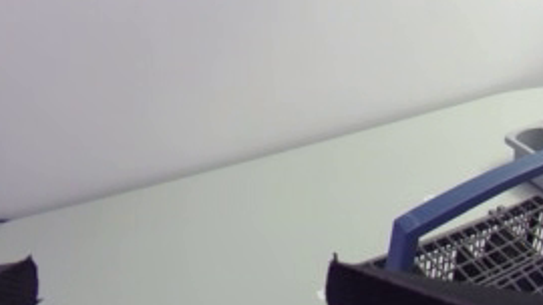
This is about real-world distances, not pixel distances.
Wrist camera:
| Distance (point 533,273, point 290,299) | 0.277 m |
| point 129,223 observed depth | 0.690 m |
| point 155,29 depth value | 0.699 m |
